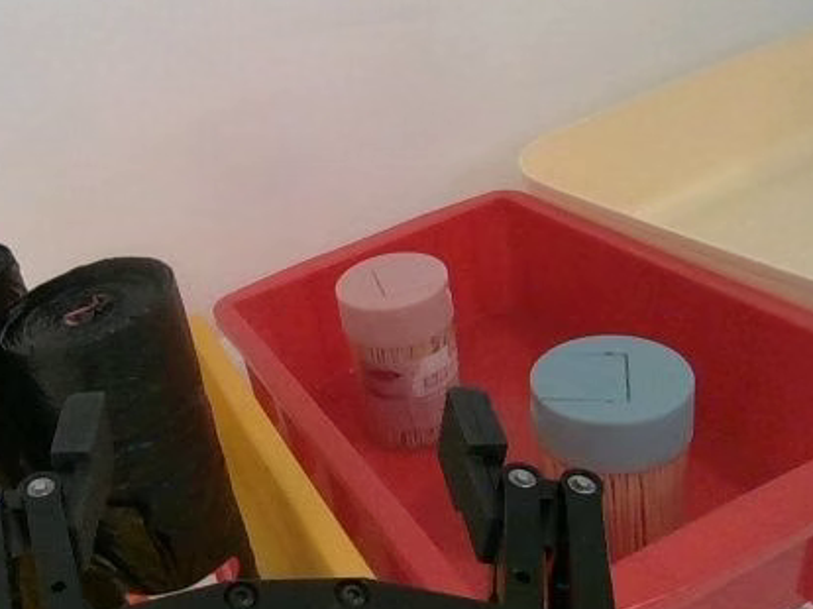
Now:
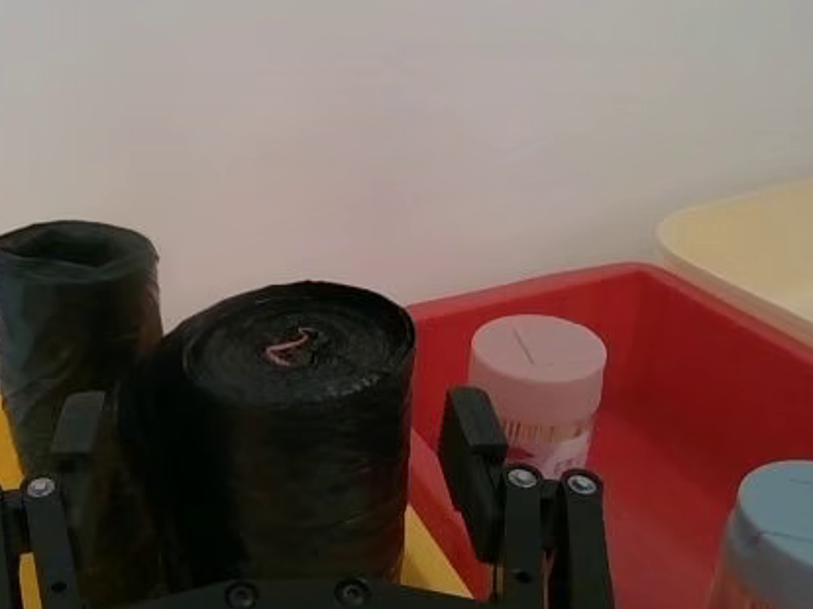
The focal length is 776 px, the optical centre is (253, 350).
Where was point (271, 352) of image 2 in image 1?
[67, 317]
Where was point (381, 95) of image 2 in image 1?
[239, 83]
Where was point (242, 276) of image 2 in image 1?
hidden
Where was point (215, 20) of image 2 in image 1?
[74, 46]
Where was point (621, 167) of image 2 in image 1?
[483, 107]
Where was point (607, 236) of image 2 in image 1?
[486, 171]
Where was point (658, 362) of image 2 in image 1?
[530, 276]
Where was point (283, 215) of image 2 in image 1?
[175, 204]
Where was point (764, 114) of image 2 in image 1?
[611, 35]
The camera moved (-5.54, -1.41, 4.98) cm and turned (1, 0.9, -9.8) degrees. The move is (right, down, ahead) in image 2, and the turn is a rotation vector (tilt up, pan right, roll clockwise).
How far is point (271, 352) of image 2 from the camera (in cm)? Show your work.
Same point in image 1: (67, 317)
Lens distortion: small
With the camera's turn undone = (67, 317) rotated by (-1, -0.9, 9.8) degrees = (62, 298)
Parallax in x = 62 - 271 = -209 px
Pixels from centre = 62 - 253 = -191 px
Depth = (focal length * move right - pixels from centre * move ahead) / parallax = (776 * (-5.54) - (-191) * 4.98) / (-209) = (-4299.04 - (-951.18)) / (-209) = -3347.86 / (-209) = 16.0 cm
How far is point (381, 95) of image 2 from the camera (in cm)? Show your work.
Same point in image 1: (239, 83)
Lens distortion: small
With the camera's turn undone = (239, 83) rotated by (-1, -0.9, 9.8) degrees = (271, 98)
Parallax in x = 271 - 381 = -110 px
Pixels from centre = 271 - 253 = 18 px
Depth = (focal length * move right - pixels from centre * move ahead) / parallax = (776 * (-5.54) - 18 * 4.98) / (-110) = (-4299.04 - 89.64) / (-110) = -4388.68 / (-110) = 39.9 cm
